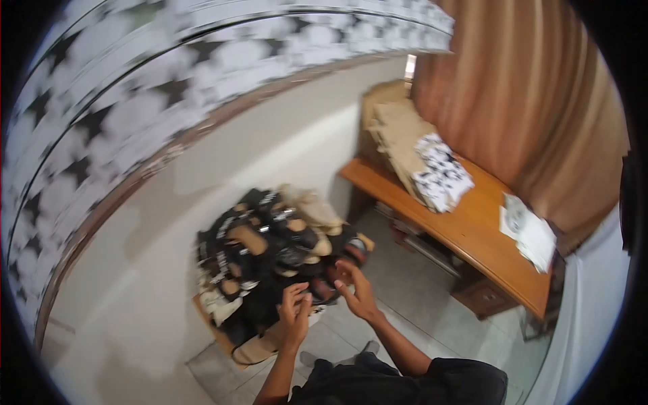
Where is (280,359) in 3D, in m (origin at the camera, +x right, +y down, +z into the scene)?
(-0.079, 0.326, 0.340)

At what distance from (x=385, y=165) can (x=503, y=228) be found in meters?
0.781

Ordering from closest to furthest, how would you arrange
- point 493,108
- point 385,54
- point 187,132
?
point 187,132
point 385,54
point 493,108

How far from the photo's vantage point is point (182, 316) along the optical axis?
27.13 inches

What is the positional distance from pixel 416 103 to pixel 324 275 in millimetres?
1237

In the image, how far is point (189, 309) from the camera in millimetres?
724

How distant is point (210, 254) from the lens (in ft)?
2.112

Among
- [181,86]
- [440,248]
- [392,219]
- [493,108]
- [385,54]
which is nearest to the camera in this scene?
[181,86]

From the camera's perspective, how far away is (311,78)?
10.57 inches

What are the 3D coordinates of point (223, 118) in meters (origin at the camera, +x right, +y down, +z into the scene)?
(-0.110, -0.098, 0.209)

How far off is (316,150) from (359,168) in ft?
0.989

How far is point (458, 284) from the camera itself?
4.027ft

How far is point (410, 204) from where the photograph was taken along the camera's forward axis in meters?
0.962

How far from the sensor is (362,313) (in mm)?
394

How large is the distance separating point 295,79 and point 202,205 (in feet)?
1.865

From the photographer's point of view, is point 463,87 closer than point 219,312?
No

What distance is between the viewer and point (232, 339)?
23.26 inches

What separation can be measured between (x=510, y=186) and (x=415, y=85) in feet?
3.235

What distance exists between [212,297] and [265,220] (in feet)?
1.098

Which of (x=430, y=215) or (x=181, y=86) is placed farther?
(x=430, y=215)

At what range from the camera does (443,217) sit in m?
0.915

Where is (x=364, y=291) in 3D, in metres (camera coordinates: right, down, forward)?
(0.101, 0.189, 0.414)

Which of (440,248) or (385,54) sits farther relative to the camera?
(440,248)
